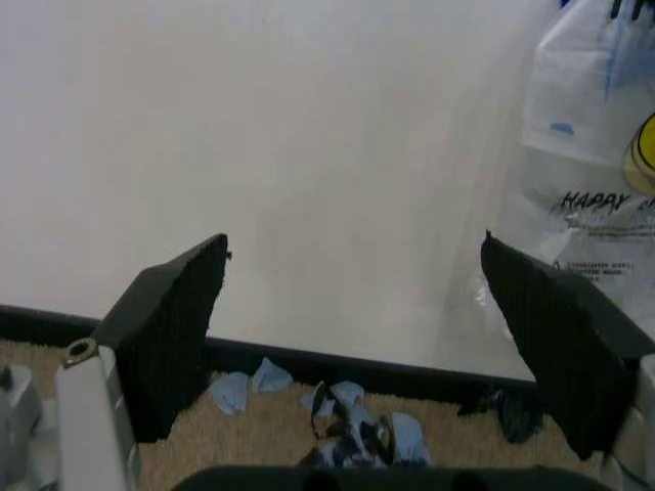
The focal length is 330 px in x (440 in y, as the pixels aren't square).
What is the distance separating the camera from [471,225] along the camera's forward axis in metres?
0.407

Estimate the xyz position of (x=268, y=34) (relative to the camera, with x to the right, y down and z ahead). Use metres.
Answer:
(-0.056, -0.159, 0.324)

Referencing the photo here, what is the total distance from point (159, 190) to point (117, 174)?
0.158ft

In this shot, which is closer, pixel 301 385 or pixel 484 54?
pixel 484 54

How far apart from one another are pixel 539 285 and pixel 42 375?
0.625 metres

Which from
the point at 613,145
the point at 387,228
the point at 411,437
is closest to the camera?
the point at 613,145

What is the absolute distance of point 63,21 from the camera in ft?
1.041

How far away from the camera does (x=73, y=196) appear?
39.5cm

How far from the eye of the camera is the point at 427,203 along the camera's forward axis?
0.399 metres

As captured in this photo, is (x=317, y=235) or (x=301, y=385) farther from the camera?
(x=301, y=385)

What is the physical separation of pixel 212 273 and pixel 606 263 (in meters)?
0.431

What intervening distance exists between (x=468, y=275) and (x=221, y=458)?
14.87 inches

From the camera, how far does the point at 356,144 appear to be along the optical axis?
370 mm

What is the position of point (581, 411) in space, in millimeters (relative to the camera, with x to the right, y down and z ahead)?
(62, 30, 79)

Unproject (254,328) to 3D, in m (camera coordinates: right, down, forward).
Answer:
(-0.103, 0.088, 0.482)

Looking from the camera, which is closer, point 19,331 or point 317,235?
point 317,235

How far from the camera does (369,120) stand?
36.0cm

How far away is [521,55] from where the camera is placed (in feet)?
1.086

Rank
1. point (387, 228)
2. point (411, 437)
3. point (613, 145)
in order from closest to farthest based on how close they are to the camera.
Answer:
point (613, 145) → point (387, 228) → point (411, 437)

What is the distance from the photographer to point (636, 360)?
0.227 ft

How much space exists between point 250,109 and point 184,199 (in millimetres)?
120

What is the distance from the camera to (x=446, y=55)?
0.333 metres

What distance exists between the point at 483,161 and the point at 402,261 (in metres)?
0.131
